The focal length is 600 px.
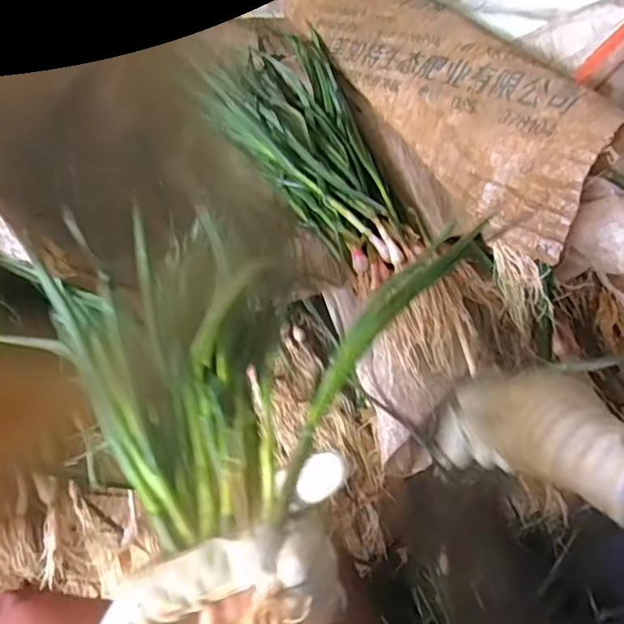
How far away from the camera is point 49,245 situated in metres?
0.480

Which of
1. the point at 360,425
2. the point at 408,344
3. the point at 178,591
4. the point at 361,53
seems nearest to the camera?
the point at 178,591

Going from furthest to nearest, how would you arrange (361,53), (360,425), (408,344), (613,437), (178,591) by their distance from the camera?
(361,53) → (360,425) → (408,344) → (613,437) → (178,591)

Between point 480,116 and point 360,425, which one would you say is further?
point 360,425

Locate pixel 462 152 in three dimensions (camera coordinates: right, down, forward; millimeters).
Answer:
(125, -133, 500)

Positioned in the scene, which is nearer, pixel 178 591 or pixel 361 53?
pixel 178 591

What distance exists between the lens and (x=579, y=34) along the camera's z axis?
530 millimetres

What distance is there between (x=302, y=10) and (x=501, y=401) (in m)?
0.540

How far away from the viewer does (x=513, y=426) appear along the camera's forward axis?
401 mm

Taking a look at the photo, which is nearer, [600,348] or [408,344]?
[408,344]

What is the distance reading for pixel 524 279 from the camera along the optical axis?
496 millimetres

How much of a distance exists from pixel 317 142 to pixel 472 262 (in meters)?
0.181

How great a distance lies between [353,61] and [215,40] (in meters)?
0.235

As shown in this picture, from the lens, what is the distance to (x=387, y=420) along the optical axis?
50.5 cm

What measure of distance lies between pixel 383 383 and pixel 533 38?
13.86 inches

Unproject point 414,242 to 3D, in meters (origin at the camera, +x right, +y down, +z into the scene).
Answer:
(0.085, -0.057, 0.497)

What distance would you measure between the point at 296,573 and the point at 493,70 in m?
0.434

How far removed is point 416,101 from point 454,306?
0.195 m

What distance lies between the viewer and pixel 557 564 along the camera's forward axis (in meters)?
0.653

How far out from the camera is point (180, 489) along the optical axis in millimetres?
272

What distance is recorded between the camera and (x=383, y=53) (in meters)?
0.592

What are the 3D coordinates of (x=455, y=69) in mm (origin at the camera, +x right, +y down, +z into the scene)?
(126, -213, 526)

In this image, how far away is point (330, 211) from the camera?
0.533m
